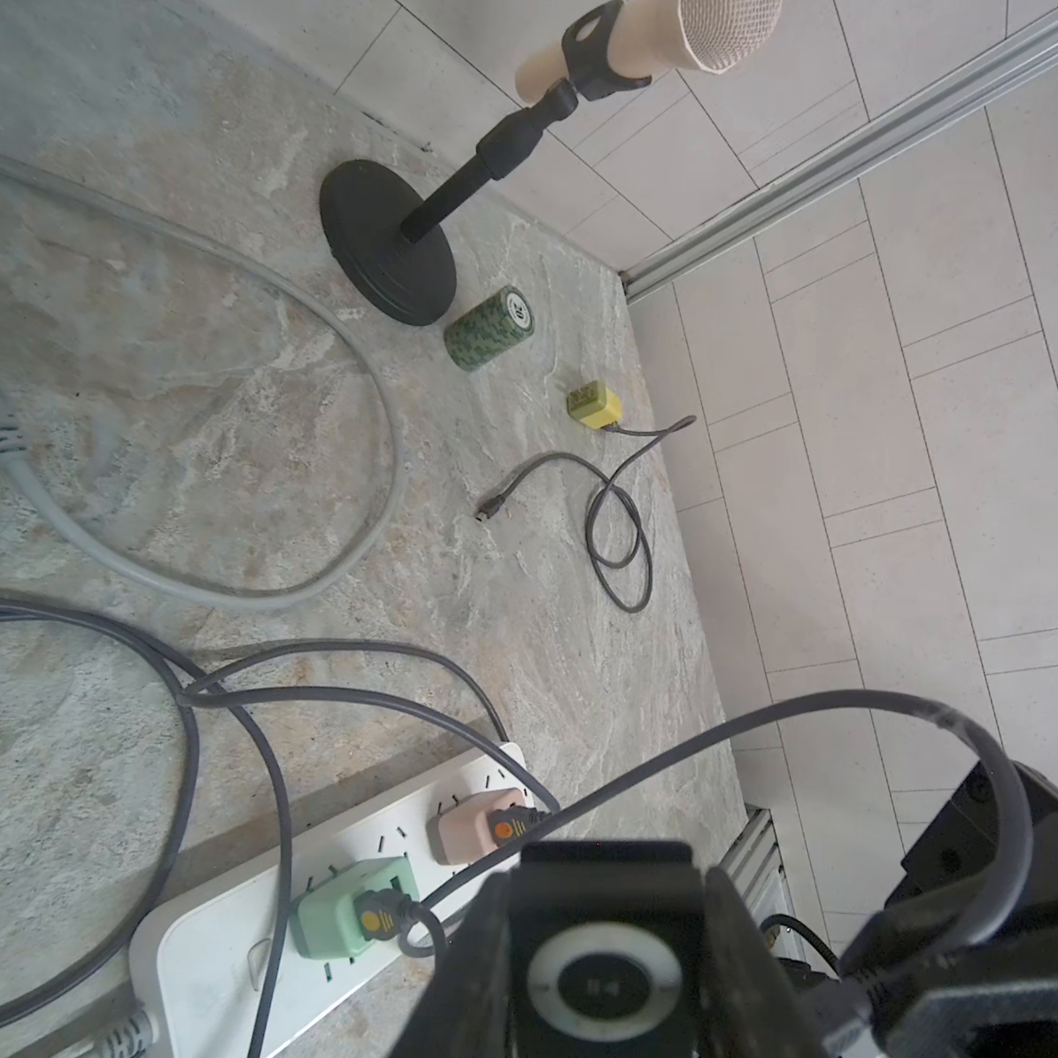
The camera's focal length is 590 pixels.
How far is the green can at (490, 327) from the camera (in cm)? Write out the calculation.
True size ≈ 7.5 cm
Opposite edges: (449, 353), (529, 304)
Apparent size = √((529 - 449)² + (353 - 304)²) = 94 px
Depth = focal length · true size / apparent size = 590 · 7.5 / 94 = 47.1 cm
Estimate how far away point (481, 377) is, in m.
0.510
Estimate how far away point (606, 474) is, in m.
0.642
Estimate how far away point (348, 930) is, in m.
0.250
